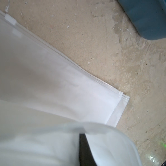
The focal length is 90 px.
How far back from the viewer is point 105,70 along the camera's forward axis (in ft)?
0.601

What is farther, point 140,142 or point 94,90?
point 140,142

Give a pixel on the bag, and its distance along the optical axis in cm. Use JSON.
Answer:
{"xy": [19, 71], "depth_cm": 13.2}

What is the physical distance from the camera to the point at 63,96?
6.22 inches

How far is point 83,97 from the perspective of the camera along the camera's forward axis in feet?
0.561

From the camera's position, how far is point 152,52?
22.5cm

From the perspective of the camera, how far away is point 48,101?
0.150 m

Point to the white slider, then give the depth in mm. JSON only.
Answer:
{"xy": [9, 19], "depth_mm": 121}

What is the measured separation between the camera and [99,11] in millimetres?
168

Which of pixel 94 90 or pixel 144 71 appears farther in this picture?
pixel 144 71

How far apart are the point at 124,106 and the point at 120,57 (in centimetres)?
9.9

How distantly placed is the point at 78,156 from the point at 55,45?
0.138 meters

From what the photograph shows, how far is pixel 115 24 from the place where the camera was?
0.182 m

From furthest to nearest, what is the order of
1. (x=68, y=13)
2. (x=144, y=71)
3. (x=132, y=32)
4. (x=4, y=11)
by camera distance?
(x=144, y=71), (x=132, y=32), (x=68, y=13), (x=4, y=11)

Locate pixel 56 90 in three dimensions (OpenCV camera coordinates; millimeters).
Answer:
(-44, 11, 153)

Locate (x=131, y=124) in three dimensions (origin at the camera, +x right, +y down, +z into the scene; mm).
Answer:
(113, 90, 222)

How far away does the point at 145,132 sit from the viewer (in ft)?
0.795

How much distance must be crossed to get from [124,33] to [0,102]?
9.56 inches

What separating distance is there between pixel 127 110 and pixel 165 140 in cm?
17.5
